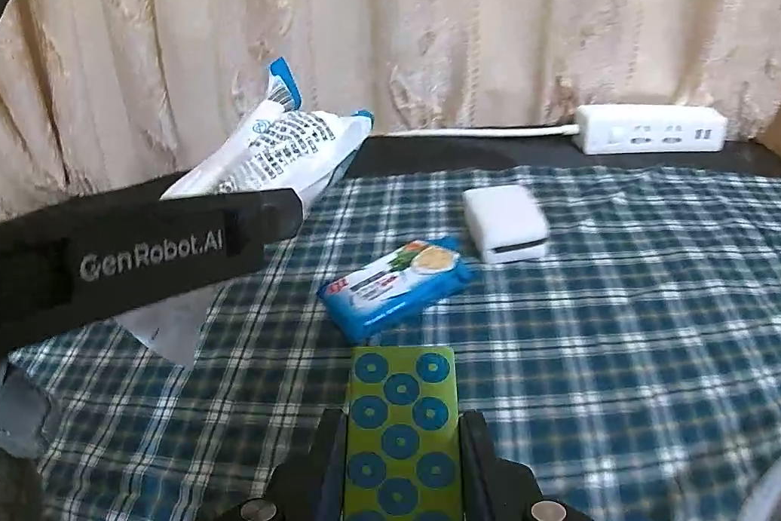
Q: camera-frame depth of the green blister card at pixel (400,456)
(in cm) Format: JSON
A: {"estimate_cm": 10.8}
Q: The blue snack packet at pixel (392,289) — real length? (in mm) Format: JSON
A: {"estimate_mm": 87}
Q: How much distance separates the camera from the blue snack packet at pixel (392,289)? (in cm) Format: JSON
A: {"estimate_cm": 26.9}
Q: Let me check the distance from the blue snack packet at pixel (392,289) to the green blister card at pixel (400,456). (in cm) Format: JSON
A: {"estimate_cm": 16.6}
